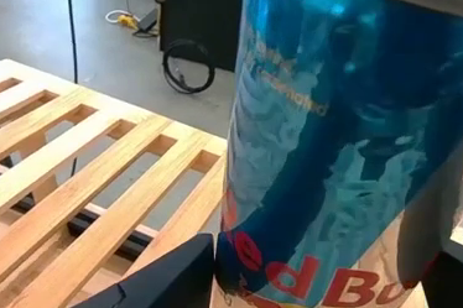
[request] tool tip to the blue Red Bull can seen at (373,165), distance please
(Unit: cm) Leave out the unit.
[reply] 5.0
